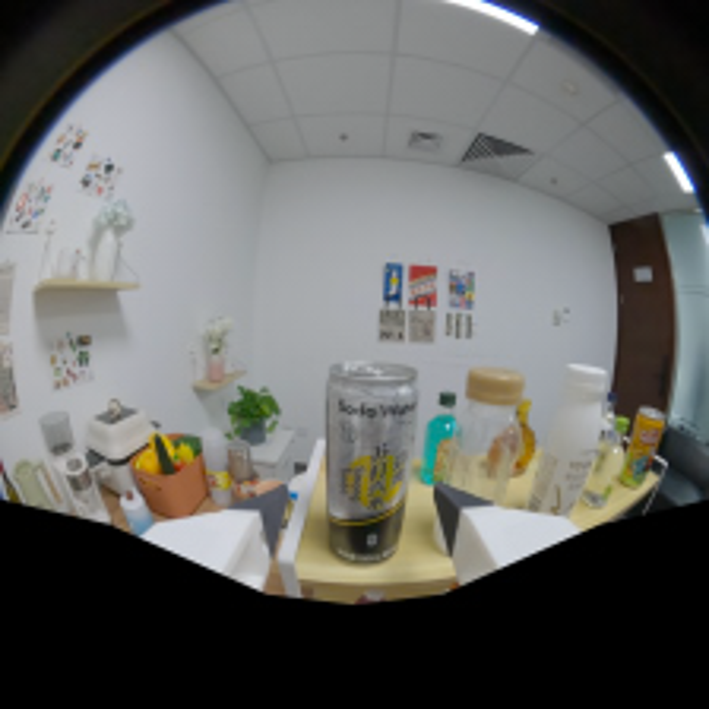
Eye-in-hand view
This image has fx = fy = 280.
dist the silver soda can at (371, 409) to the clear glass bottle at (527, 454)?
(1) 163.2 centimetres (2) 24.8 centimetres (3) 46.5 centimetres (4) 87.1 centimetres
(2)
